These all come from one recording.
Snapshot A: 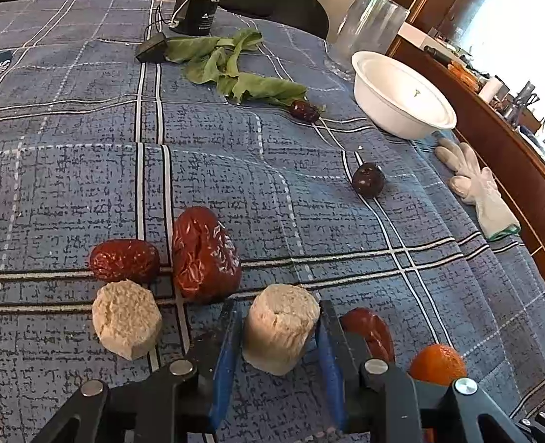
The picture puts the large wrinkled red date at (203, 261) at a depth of 118 mm.
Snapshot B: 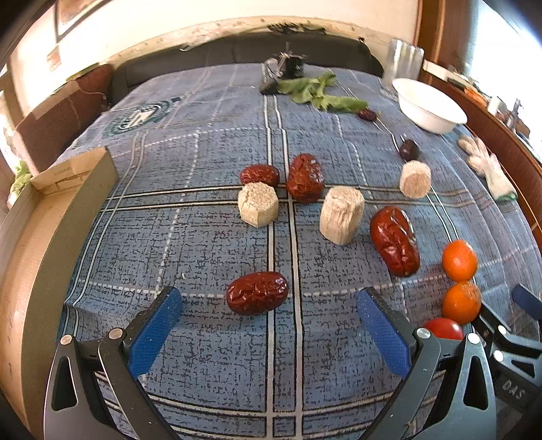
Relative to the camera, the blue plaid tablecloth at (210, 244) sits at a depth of 133 mm.
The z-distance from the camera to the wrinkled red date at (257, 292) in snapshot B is 100 mm.
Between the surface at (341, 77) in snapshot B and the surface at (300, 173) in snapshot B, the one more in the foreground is the surface at (300, 173) in snapshot B.
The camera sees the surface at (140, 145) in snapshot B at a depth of 191 mm.
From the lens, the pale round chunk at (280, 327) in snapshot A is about 101 mm away.
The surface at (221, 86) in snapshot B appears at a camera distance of 338 mm.
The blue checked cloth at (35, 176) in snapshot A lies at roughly 120 mm from the camera.
